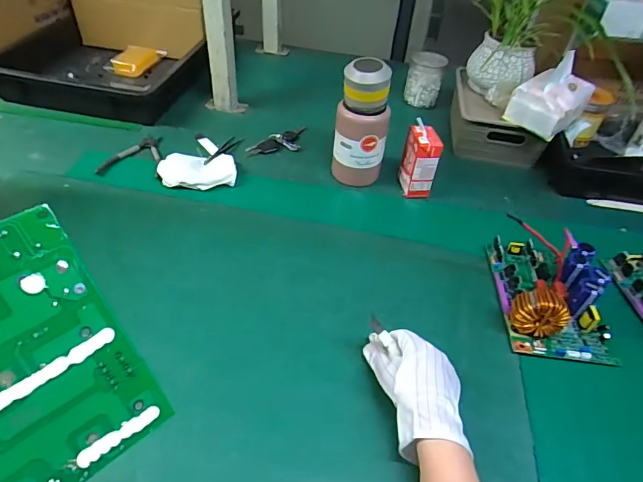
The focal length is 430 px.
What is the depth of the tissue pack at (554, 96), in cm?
77.5
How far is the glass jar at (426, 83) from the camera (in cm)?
99.9
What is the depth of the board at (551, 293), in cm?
59.5
